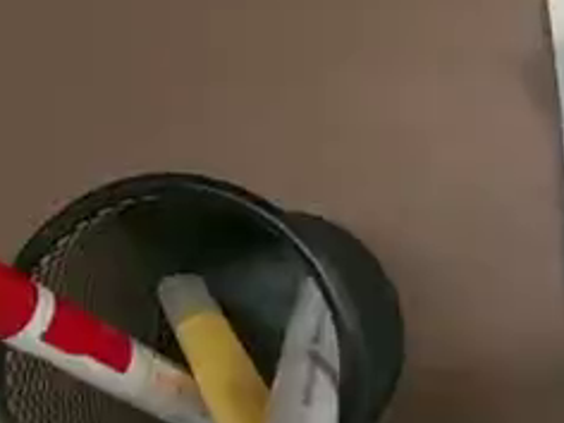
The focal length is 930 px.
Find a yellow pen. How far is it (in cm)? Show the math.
Position in the image: (235, 393)
Endpoints: (198, 384), (250, 360)
Span in pixels = √((250 - 198)² + (384 - 360)²) = 57 px
Real span ≈ 1.5 cm
Distance from the camera = focal length · real span / span in pixels = 930 · 1.5 / 57 = 24.5 cm
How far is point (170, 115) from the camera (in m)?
0.31
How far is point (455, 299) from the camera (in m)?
0.29
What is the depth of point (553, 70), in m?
0.29
